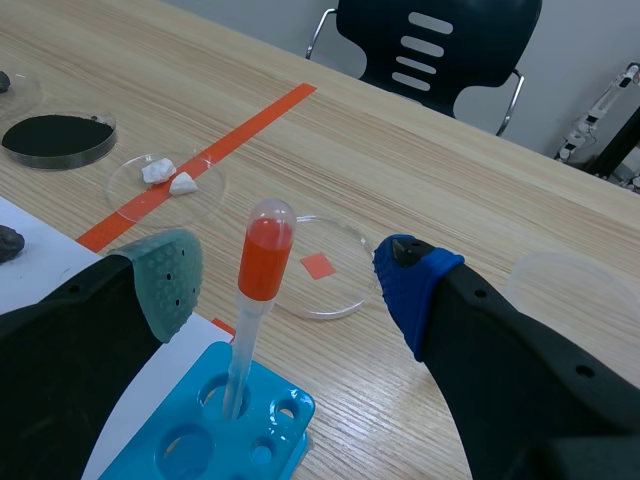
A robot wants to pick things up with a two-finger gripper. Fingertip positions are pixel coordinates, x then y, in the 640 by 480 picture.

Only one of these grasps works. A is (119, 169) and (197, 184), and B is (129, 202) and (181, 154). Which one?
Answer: B

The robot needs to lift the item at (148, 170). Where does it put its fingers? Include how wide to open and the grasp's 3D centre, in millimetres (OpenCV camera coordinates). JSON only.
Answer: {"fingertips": [[132, 198], [182, 158]], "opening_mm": 61, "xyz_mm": [-138, -50, 320]}

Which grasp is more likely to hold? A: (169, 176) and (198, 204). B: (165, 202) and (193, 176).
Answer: B

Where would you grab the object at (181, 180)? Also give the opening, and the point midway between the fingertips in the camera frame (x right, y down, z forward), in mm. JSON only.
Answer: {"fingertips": [[168, 205], [196, 176]], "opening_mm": 41, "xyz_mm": [-116, -39, 316]}

